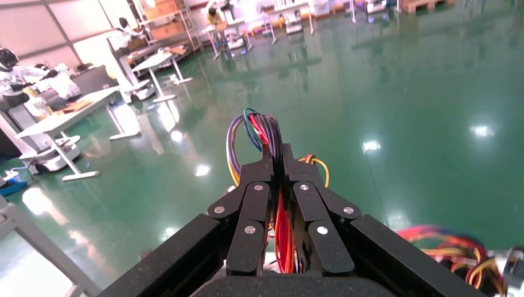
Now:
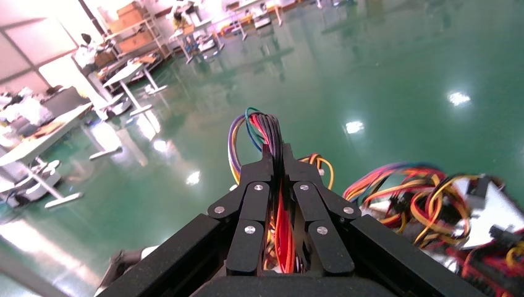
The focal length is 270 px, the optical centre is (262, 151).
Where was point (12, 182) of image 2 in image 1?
[35, 151]
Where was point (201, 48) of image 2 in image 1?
[230, 45]
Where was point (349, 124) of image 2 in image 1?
[367, 142]
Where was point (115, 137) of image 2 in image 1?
[135, 121]
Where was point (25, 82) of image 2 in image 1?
[60, 56]
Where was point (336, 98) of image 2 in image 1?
[359, 116]
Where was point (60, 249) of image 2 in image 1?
[71, 223]
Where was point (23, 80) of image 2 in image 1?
[58, 54]
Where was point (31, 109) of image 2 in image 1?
[63, 83]
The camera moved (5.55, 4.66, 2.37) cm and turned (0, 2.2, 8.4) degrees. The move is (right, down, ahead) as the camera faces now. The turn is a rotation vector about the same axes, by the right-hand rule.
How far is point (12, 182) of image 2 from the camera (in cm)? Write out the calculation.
In image 1: (35, 151)
Lens distortion: small
Corrected for the turn = (35, 151) rotated by (0, -2.2, -8.4) degrees = (19, 186)
Shift in x = 19 - 12 = 7 px, too small to triangulate
Estimated depth ≈ 295.5 cm
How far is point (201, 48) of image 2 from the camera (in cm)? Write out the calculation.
In image 1: (230, 45)
Lens distortion: small
Corrected for the turn = (230, 45) rotated by (0, -2.2, -8.4) degrees = (204, 51)
Shift in x = 204 - 201 = 3 px, too small to triangulate
Estimated depth ≈ 567.9 cm
